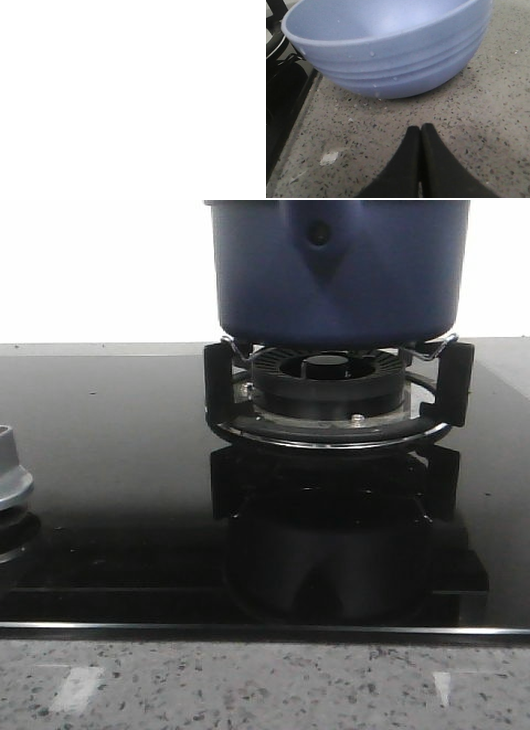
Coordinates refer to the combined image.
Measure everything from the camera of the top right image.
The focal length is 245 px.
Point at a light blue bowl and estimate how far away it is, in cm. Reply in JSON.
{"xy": [395, 36], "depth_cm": 11.6}
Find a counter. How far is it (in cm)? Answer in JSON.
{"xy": [500, 112], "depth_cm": 16.4}
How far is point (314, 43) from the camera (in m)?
0.126
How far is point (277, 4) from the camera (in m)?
0.344
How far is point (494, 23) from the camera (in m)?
0.260
